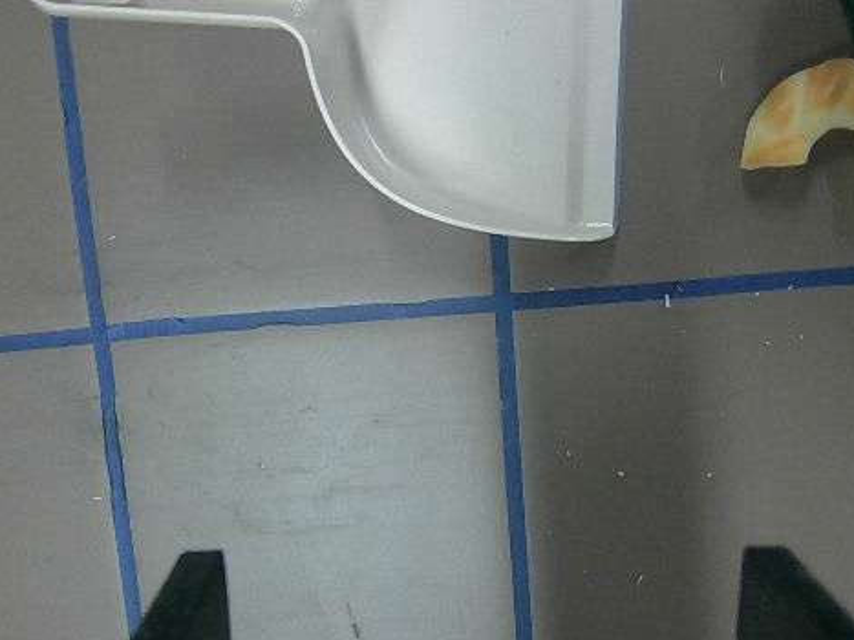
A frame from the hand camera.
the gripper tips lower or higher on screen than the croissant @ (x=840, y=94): Lower.
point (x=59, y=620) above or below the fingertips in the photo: Below.
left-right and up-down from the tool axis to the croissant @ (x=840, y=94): 194 mm right, 108 mm up.
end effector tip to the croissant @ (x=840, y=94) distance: 379 mm.
